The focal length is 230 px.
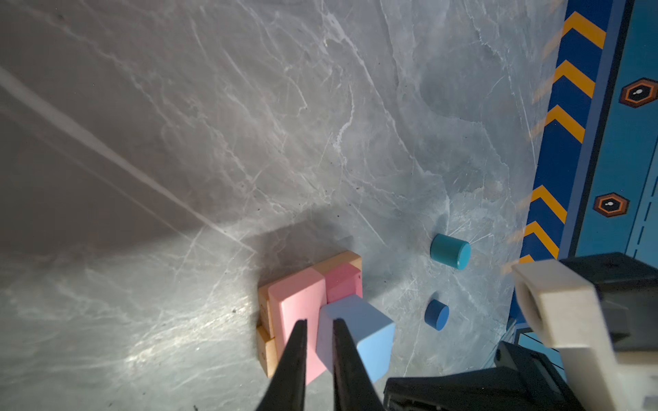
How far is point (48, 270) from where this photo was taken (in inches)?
3.41

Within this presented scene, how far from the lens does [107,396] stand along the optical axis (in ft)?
0.342

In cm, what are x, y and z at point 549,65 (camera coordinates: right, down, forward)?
(40.9, -22.7, 41.1)

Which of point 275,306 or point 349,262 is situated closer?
point 275,306

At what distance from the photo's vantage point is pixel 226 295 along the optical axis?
0.424ft

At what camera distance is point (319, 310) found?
13.2cm

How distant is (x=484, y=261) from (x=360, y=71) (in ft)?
1.222

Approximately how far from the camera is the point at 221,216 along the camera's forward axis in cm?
12.1

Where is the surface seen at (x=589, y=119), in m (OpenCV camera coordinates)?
(0.549, -0.157, 0.471)

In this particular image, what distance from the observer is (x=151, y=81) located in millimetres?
95

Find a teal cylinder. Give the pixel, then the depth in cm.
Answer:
(450, 251), 24.6 cm

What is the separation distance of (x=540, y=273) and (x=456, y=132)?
176 millimetres

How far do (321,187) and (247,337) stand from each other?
3.89 inches

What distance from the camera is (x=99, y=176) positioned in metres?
0.090

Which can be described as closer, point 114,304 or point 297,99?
point 114,304

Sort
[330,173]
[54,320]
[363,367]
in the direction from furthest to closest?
[330,173] > [54,320] > [363,367]

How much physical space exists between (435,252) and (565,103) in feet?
1.713

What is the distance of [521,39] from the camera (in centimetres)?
31.5
